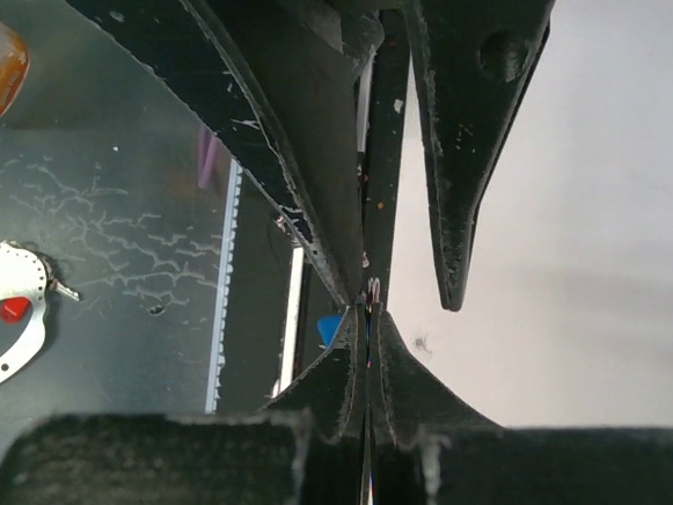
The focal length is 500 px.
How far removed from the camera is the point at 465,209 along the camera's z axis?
0.333 ft

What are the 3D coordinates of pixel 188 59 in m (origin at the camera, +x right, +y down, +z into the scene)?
(-0.024, -0.031, 0.082)

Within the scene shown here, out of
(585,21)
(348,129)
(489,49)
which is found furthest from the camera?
(585,21)

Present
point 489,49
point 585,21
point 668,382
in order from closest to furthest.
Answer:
1. point 489,49
2. point 668,382
3. point 585,21

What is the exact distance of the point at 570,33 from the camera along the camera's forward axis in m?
0.484

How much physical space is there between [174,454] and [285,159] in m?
0.074

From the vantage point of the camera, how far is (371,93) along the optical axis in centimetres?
50.1

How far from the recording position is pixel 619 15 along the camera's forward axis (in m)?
0.480

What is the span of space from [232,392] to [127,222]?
0.635 ft

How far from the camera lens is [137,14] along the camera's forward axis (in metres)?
0.076

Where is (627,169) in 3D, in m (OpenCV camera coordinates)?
(0.286, -0.082, 0.469)

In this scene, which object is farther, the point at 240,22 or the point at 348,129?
the point at 348,129

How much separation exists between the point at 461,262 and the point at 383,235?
374 mm

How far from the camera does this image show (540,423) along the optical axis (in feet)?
1.511

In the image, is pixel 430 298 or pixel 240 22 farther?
pixel 430 298

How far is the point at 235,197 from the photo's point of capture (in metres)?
0.496

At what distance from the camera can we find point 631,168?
1.537ft

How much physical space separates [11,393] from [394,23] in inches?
20.65

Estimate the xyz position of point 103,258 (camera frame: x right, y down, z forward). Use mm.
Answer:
(-226, 6, 503)

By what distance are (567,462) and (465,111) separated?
0.064m

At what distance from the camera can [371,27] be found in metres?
0.375

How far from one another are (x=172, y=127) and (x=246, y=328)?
21.0 centimetres

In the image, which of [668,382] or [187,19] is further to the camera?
[668,382]
